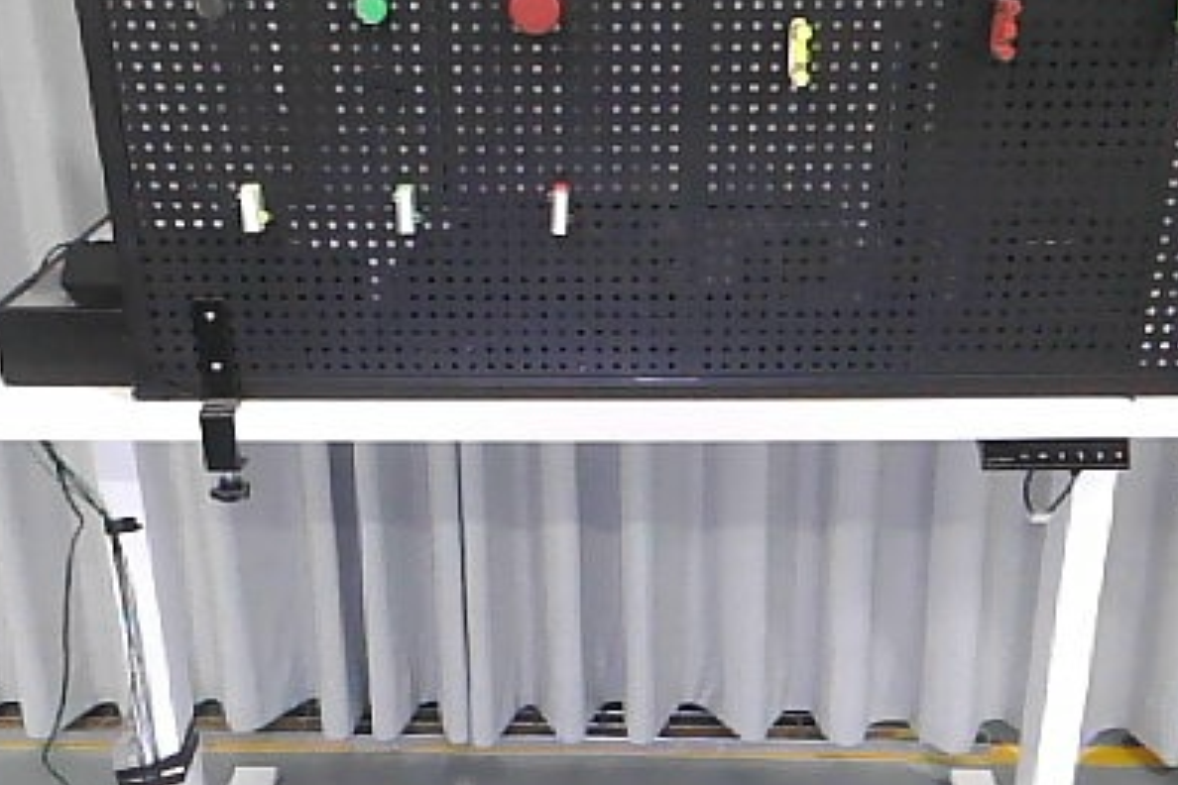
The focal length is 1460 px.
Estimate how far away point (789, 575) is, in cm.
216.6
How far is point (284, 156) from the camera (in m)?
1.190
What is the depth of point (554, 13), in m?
1.128
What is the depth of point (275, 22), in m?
1.144
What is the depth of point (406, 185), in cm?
118.0
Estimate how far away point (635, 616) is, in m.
2.142
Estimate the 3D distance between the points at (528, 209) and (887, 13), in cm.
32.3
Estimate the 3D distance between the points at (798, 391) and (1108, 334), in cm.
26.8
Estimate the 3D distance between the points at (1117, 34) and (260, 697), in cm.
153.3
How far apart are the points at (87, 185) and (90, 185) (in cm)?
0.4
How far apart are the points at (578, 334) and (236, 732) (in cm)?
127.3
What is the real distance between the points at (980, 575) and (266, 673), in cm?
106.6
